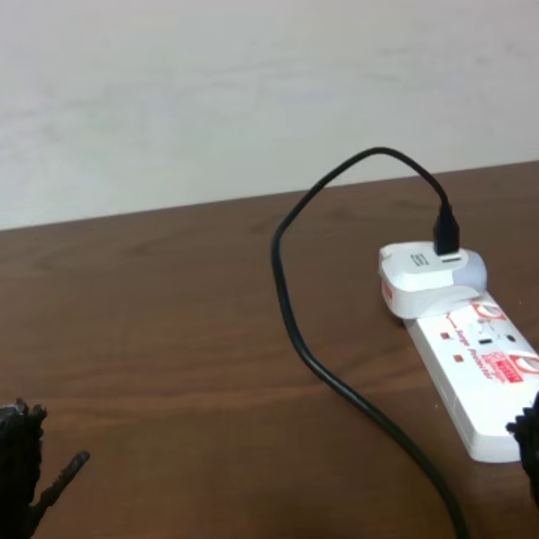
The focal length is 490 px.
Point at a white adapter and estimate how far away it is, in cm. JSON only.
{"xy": [488, 369], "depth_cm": 29.5}
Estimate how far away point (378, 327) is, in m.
0.377
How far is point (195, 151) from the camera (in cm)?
59.5
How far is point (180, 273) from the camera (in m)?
0.484
